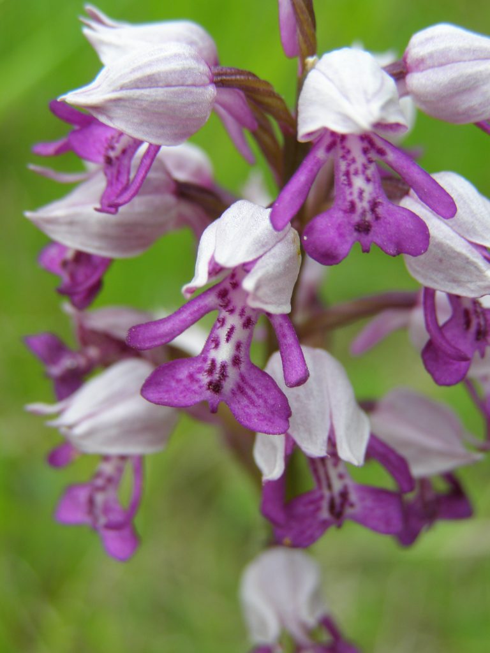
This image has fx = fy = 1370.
How far away from the viewer does pixel (456, 109) sit?
About 118 mm.

How far is the magenta flower part at (233, 322) from the narrow purple petal arm at (300, 183)?
About 14 mm.

Can you see whether the magenta flower part at (233, 322) or pixel (416, 523) is farther from the camera?
Pixel (416, 523).

